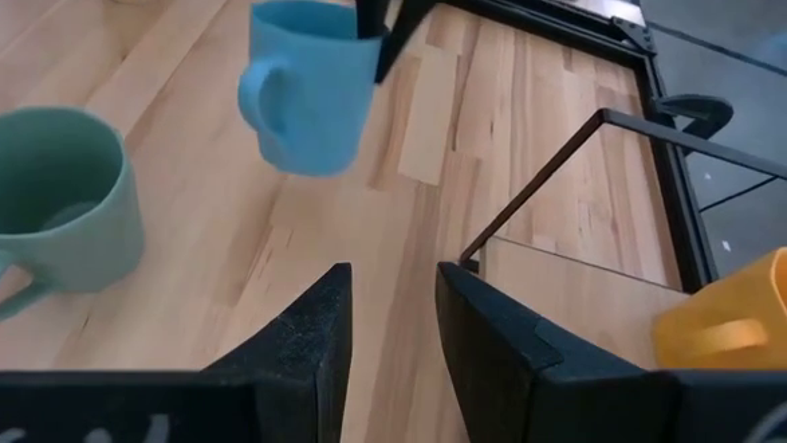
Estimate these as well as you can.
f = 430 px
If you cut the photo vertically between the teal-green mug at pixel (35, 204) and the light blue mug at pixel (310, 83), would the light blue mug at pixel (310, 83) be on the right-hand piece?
Yes.

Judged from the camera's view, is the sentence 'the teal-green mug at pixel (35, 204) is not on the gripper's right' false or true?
True.

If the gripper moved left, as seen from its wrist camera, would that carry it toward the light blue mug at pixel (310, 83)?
Yes.

